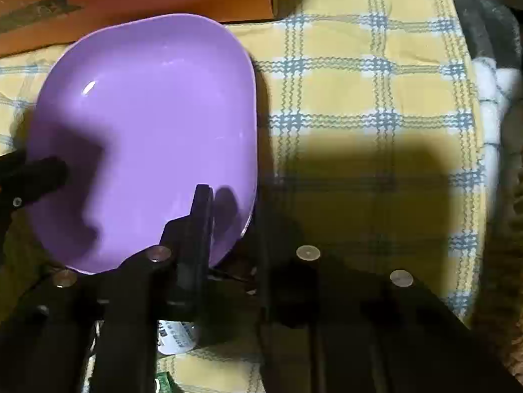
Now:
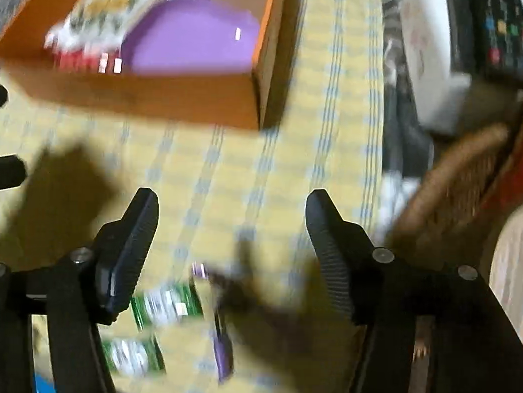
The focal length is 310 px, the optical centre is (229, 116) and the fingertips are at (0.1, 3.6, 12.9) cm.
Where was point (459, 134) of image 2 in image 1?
out of view
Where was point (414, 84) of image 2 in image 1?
out of view
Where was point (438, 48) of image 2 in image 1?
out of view
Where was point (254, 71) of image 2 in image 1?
out of view
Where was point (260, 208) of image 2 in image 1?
[299, 133]
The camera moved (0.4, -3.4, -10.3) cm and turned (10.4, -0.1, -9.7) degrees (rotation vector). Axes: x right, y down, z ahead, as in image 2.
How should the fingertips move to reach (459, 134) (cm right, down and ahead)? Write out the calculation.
In image 1: out of view, so can't triangulate
Estimated depth ≈ 21.3 cm
Right of the camera ≈ 19.9 cm
Down from the camera ≈ 1.5 cm
From the fingertips = (right, down, depth) − fingertips = (19.9, 1.5, 21.3) − (0.1, 3.6, 12.9) = (19.8, -2.1, 8.4) cm
Between the fingers? no
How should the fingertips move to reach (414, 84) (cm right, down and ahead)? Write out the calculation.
In image 1: out of view, so can't triangulate
Estimated depth ≈ 24.6 cm
Right of the camera ≈ 17.1 cm
Down from the camera ≈ -2.9 cm
From the fingertips = (right, down, depth) − fingertips = (17.1, -2.9, 24.6) − (0.1, 3.6, 12.9) = (17.0, -6.5, 11.7) cm
Between the fingers? no
